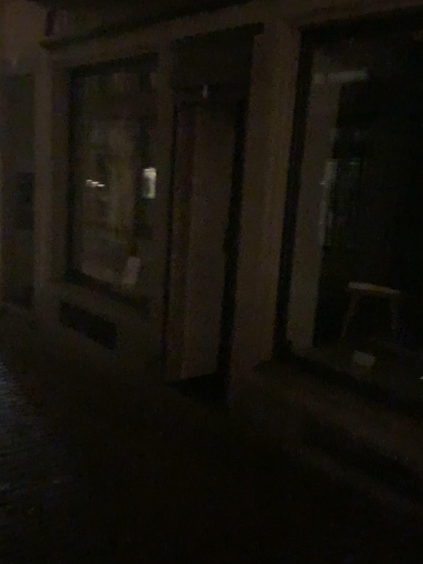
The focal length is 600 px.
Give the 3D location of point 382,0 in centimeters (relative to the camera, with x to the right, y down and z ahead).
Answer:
(83, -136, 286)

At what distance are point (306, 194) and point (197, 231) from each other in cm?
111

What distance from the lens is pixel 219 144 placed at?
4538 mm

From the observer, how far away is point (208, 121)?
4.44 meters

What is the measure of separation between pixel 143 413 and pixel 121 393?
0.45 m

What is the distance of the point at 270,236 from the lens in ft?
12.0

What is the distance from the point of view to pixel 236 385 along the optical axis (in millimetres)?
3876

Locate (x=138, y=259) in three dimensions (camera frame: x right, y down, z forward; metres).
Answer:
(-0.58, -0.18, 4.77)

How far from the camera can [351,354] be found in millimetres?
3914

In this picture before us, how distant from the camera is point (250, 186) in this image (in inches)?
144

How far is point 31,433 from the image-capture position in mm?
3763

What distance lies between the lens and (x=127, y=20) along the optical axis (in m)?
4.64

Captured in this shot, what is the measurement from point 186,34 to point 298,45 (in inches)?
33.6

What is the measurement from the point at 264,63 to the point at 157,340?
7.25 feet

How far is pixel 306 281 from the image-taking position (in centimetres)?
393

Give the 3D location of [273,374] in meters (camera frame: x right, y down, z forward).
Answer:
(0.37, 0.56, 3.65)
